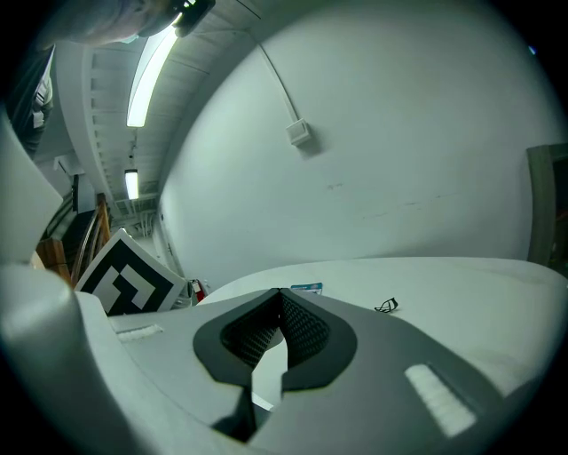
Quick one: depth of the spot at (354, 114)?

~37.6 cm

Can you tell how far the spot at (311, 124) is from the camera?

~47.5 cm

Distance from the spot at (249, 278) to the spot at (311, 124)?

~75.4 cm

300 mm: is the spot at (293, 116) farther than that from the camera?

Yes

